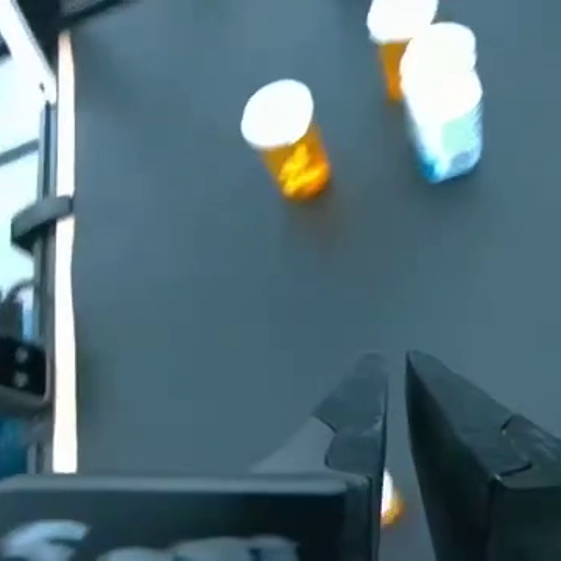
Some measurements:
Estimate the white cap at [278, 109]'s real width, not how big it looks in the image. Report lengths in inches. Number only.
1.8
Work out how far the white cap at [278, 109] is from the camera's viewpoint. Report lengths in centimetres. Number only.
32.8
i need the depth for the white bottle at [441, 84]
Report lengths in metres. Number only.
0.291
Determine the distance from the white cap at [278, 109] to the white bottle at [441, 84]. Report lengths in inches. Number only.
4.2
